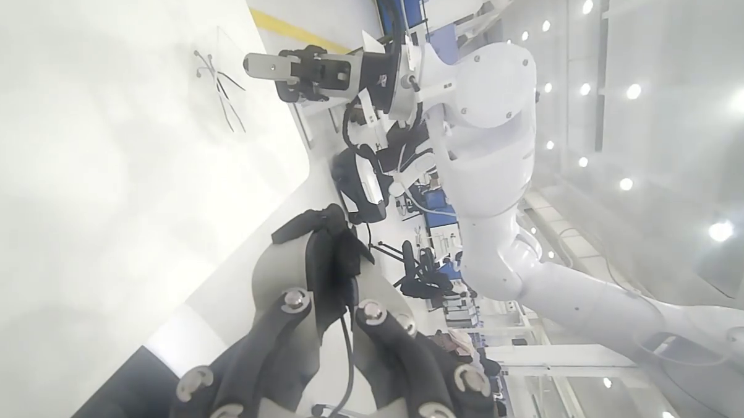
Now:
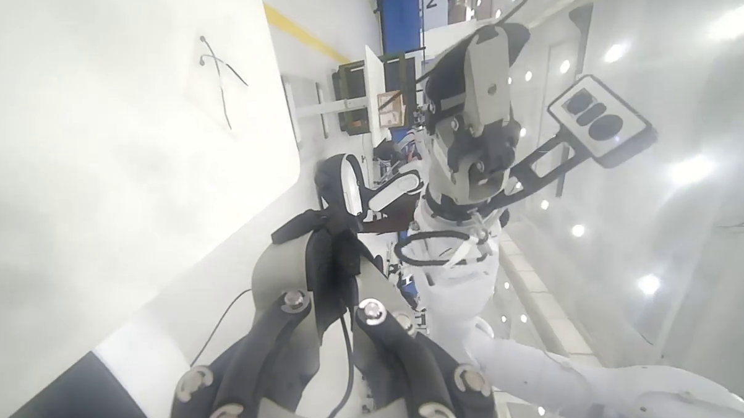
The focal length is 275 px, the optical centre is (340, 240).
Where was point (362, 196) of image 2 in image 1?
[380, 184]
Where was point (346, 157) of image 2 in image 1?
[359, 147]
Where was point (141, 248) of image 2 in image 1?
[169, 248]
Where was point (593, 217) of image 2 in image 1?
[641, 168]
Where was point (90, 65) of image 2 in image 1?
[103, 95]
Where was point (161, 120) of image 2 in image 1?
[170, 134]
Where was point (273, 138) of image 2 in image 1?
[277, 136]
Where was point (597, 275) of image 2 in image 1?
[654, 230]
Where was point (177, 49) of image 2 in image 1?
[175, 67]
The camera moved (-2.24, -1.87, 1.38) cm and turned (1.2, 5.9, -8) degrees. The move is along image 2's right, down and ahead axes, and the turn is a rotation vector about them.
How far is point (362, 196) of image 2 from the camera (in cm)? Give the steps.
In image 1: (380, 184)
Lens distortion: small
Corrected for the turn = (380, 184) rotated by (-1.2, -5.9, 8) degrees = (358, 195)
Disparity in x = 358 - 362 = -4 px, too small to triangulate
Depth ≈ 255.2 cm
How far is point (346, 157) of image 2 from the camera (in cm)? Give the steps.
In image 1: (359, 147)
Lens distortion: small
Corrected for the turn = (359, 147) rotated by (-1.2, -5.9, 8) degrees = (343, 155)
Disparity in x = 343 - 346 = -3 px, too small to triangulate
Depth ≈ 231.2 cm
